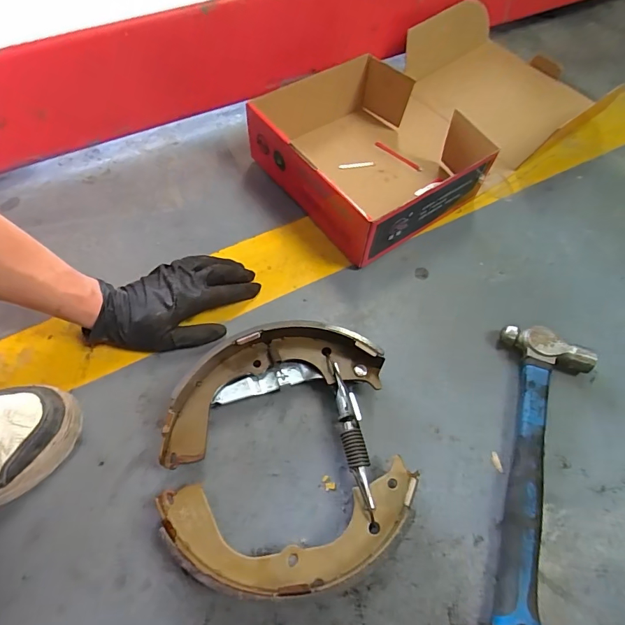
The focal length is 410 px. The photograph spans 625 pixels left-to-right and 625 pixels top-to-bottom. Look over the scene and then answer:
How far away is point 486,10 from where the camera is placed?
73.3 cm

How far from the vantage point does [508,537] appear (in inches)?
14.99

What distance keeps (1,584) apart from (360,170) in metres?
0.641

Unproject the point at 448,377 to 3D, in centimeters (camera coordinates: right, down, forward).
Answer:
(15.6, 7.4, 47.7)

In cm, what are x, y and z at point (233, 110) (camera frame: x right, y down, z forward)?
(-13.3, -33.9, 69.6)

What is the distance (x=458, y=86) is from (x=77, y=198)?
2.105 feet

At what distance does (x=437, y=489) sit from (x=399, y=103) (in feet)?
1.829

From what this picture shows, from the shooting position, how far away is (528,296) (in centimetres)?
53.6

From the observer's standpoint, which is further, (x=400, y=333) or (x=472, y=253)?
(x=472, y=253)

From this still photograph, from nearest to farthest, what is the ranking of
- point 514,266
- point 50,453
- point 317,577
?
point 317,577 → point 50,453 → point 514,266

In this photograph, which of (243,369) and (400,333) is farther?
(400,333)

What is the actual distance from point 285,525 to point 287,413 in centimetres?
10.9

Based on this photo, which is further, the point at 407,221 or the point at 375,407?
the point at 407,221

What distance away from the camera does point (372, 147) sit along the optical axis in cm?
66.4

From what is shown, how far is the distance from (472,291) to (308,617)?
15.73 inches

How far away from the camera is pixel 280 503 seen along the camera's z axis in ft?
1.346

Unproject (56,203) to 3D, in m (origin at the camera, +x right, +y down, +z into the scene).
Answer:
(-0.366, -0.156, 0.592)

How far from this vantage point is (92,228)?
57.1cm

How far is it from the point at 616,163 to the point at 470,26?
13.64 inches

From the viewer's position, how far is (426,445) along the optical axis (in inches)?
17.32

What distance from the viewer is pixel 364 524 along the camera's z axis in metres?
0.372

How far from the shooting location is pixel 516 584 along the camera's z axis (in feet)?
1.176

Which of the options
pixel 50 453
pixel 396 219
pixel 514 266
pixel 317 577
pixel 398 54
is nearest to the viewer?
pixel 317 577
